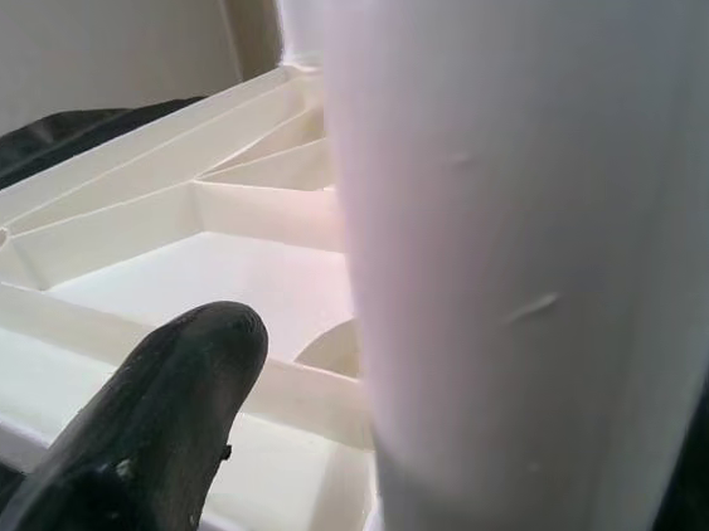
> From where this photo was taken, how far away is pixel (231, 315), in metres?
Roughly 0.091 m.
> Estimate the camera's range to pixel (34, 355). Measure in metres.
Roughly 0.176 m.
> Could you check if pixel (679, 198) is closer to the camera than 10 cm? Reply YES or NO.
YES.
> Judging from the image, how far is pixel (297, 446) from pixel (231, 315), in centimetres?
Roughly 5.6 cm.
